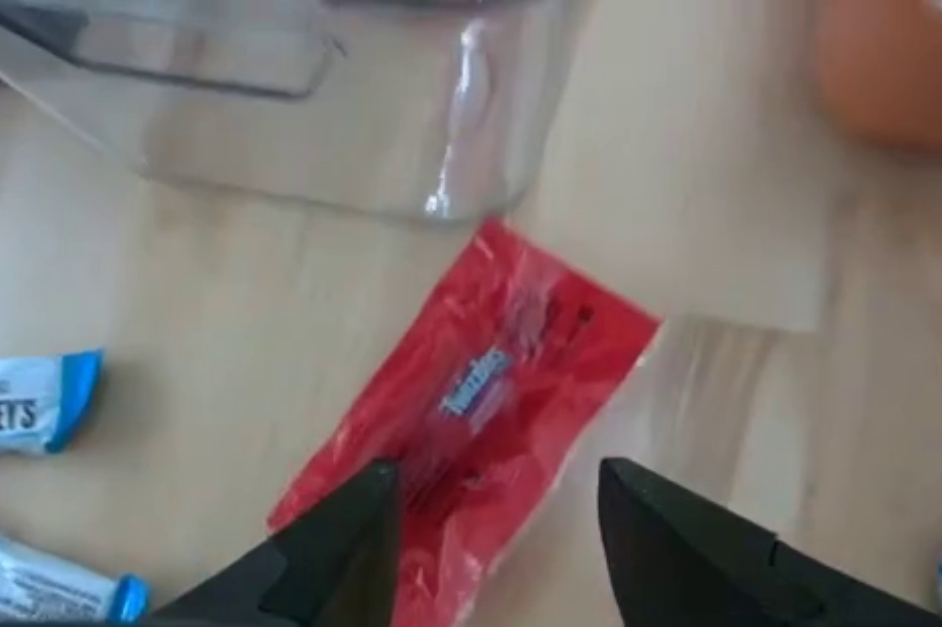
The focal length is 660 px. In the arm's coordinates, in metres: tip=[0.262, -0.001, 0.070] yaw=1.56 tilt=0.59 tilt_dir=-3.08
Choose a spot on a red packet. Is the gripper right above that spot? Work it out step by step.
Red packet: pixel (467, 429)
Spot straight below the gripper: (494, 502)
Gap right in the picture ≈ -0.007 m
Gap up in the picture ≈ 0.021 m
Picture right, in the arm's axes = (cos(yaw), sin(yaw)) = (cos(1.56), sin(1.56)) = (0.011, 1.000)
Picture up, in the arm's axes = (-sin(yaw), cos(yaw)) = (-1.000, 0.011)
Move = gap right × picture right + gap up × picture up = -0.007 × (0.011, 1.000) + 0.021 × (-1.000, 0.011) = (-0.021, -0.007) m
New position = tip + move = (0.262, -0.001) + (-0.021, -0.007) = (0.241, -0.008) m
Distance to move = √((-0.021)² + (-0.007)²) = 0.022 m
Lined up (within 0.02 m)? 0.022 ≥ 0.02, so no
